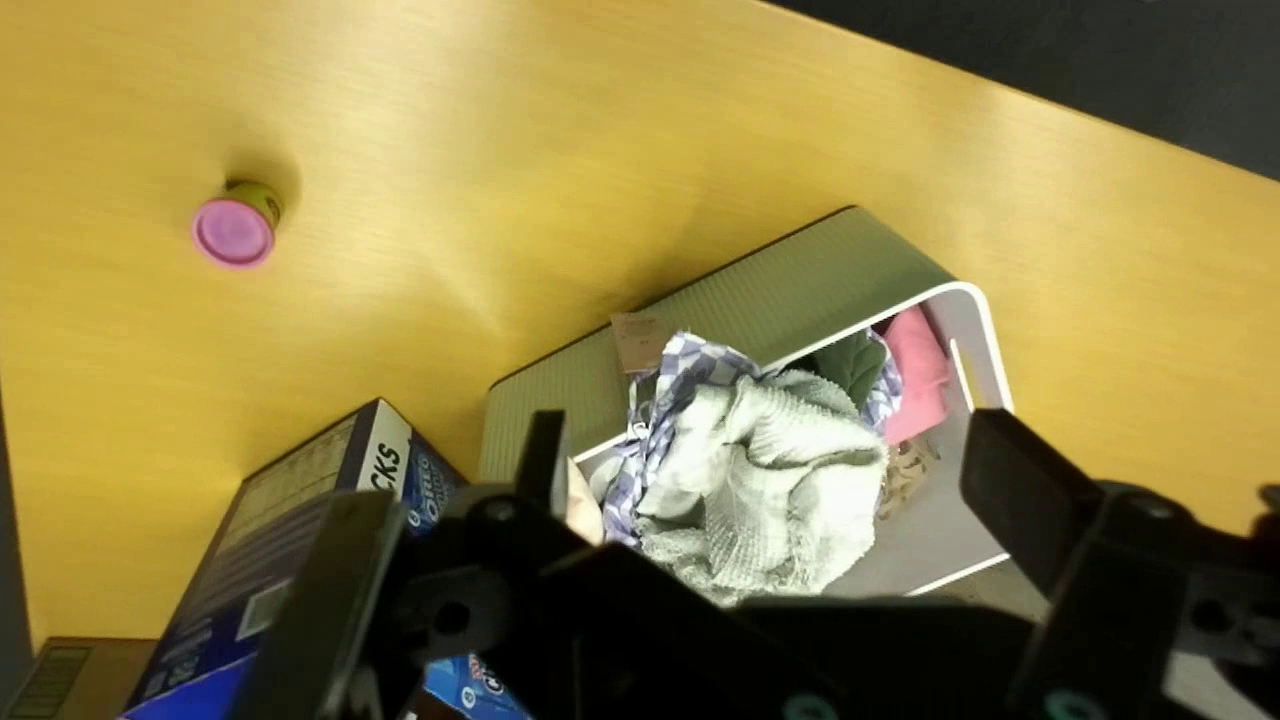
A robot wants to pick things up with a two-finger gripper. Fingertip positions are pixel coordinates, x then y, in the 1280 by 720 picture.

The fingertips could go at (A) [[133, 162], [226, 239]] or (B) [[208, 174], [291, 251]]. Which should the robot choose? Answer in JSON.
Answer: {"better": "B", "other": "finger_hits_object"}

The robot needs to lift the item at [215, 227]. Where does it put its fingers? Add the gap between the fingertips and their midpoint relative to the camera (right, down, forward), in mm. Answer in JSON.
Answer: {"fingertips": [[197, 186], [290, 249]], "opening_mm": 68, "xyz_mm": [-273, -99, 509]}

